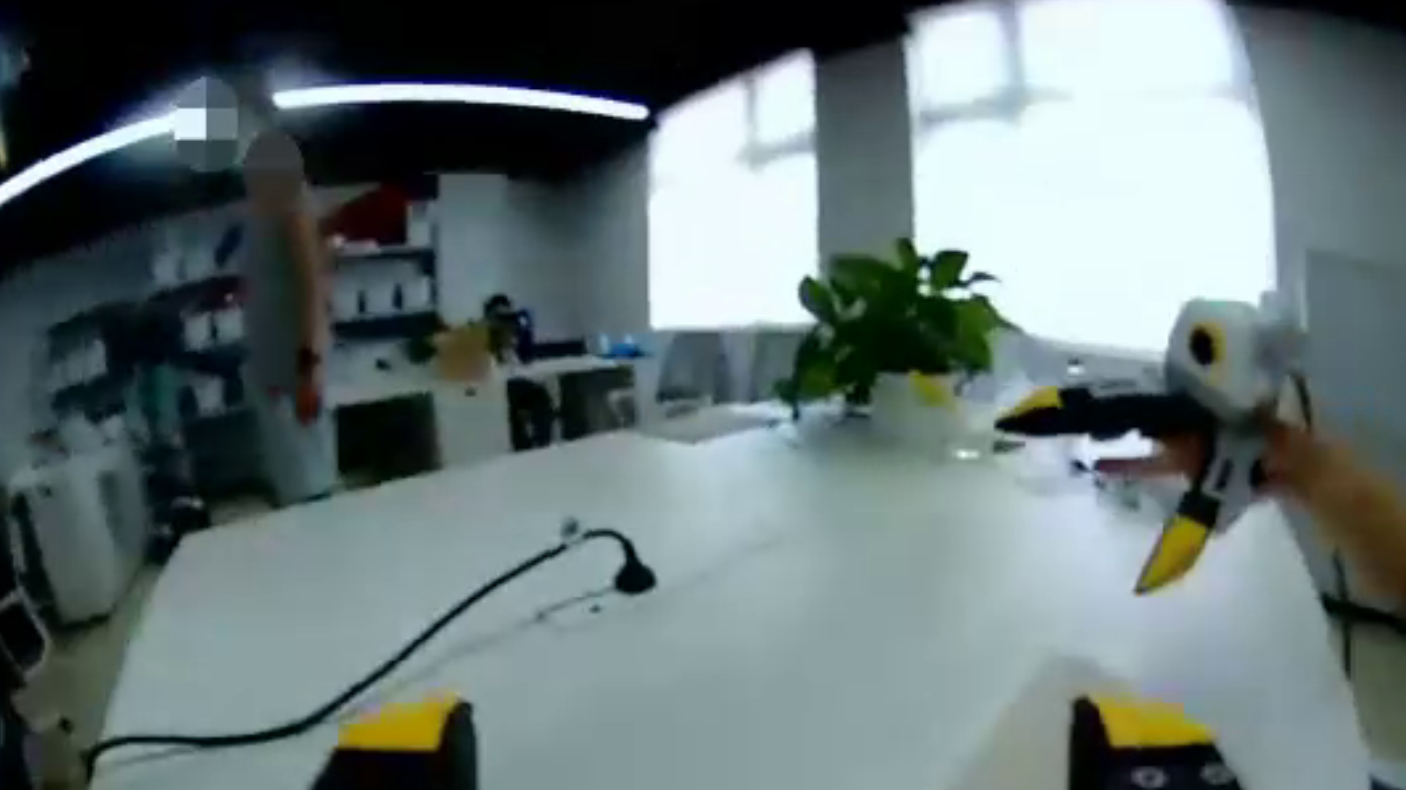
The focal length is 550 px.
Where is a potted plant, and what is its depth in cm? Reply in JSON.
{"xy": [905, 323], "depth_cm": 93.6}
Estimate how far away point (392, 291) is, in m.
3.573
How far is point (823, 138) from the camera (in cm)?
281.8
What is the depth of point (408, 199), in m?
3.538
